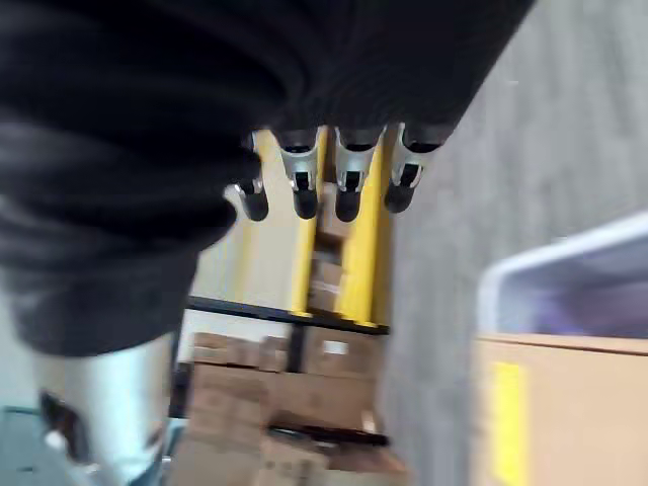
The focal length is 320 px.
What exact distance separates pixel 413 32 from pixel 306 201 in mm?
126

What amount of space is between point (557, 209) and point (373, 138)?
1.054 m

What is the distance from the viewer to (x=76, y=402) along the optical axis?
0.110 m

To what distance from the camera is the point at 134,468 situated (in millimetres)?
137

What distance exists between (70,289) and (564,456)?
354 mm

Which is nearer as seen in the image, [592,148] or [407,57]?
[407,57]

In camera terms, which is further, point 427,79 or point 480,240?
point 480,240

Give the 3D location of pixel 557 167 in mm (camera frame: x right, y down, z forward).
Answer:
(723, -271, 925)

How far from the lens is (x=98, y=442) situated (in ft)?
0.402

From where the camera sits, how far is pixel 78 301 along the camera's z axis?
0.080 m

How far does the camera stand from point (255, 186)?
15.2 centimetres

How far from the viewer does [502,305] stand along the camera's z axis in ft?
1.473

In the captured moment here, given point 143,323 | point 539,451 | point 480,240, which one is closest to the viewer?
point 143,323

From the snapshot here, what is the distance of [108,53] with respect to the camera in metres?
0.046

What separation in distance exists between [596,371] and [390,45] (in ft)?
0.999

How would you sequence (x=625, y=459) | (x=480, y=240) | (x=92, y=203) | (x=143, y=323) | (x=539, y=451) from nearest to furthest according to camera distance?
(x=92, y=203)
(x=143, y=323)
(x=625, y=459)
(x=539, y=451)
(x=480, y=240)

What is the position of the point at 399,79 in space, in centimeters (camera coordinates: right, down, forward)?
(2.0, -3.9, 6.9)

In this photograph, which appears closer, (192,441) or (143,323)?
(143,323)

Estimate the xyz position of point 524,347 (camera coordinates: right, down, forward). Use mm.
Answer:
(211, 85, 311)

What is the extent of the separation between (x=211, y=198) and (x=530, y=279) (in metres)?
0.484

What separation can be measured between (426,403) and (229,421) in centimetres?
83.2

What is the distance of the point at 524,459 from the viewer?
11.43 inches

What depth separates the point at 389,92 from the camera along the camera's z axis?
0.238ft
